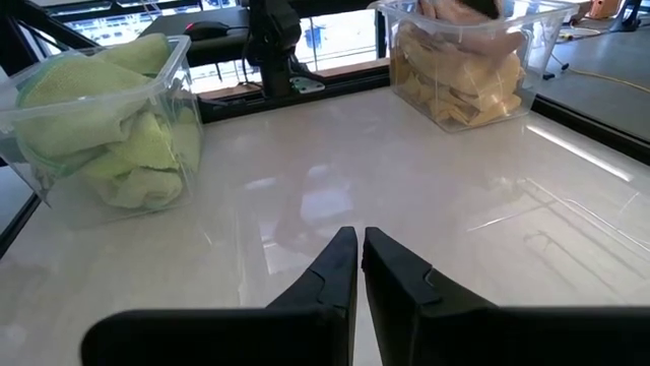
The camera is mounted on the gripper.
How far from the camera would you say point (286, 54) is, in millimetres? 573 millimetres.
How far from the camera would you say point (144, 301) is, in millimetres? 289 millimetres.
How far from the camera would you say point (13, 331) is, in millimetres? 274 millimetres.
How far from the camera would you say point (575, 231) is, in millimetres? 312 millimetres.
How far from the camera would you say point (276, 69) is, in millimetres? 583 millimetres.
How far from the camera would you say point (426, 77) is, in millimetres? 498 millimetres.
